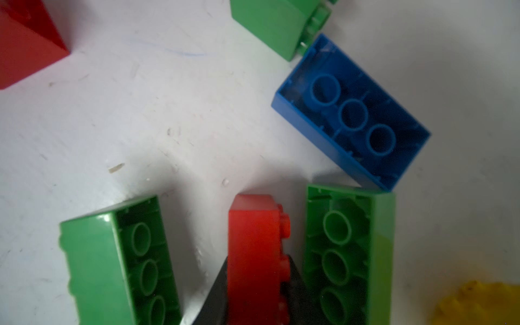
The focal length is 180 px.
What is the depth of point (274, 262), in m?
0.069
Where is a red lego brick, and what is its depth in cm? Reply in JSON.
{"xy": [259, 266], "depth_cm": 6.8}
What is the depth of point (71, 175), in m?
0.093
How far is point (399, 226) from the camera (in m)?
0.104
